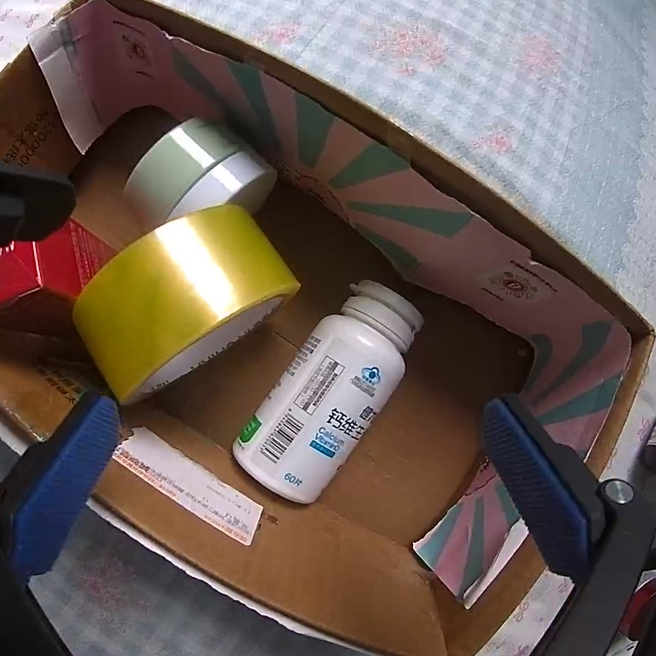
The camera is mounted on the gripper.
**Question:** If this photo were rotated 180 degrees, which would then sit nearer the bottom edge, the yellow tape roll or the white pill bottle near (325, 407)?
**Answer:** the yellow tape roll

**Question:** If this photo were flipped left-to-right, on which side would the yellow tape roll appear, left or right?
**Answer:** right

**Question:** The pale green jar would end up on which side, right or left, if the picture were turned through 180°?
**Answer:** right

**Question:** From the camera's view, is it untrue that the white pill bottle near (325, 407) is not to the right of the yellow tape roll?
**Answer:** yes

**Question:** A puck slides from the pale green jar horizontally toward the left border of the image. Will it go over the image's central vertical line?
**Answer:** no

